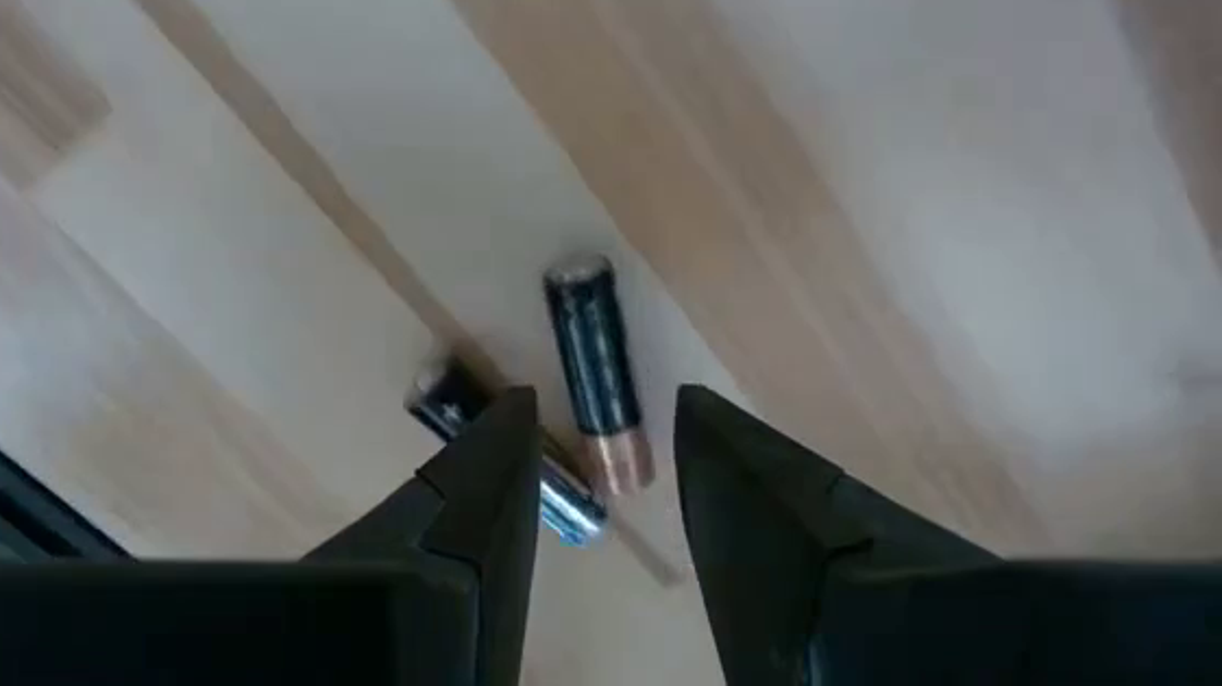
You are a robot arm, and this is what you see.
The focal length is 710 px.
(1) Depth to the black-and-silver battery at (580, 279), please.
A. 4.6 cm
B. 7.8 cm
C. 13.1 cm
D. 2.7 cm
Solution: C
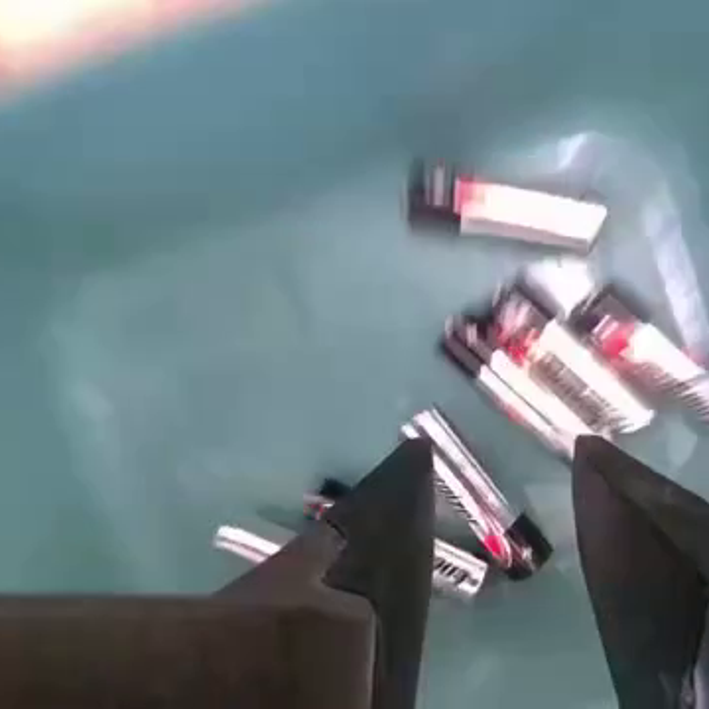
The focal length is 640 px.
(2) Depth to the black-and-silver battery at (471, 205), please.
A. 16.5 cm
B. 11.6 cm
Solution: A
